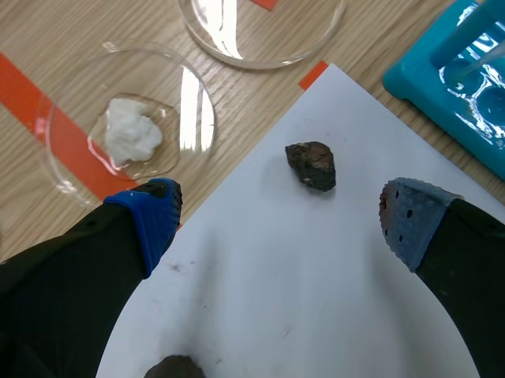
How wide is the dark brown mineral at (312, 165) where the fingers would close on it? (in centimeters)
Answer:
2.0
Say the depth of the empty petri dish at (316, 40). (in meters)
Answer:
0.167
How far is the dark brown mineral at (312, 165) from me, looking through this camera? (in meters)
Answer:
0.140
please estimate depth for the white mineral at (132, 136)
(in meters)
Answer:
0.149
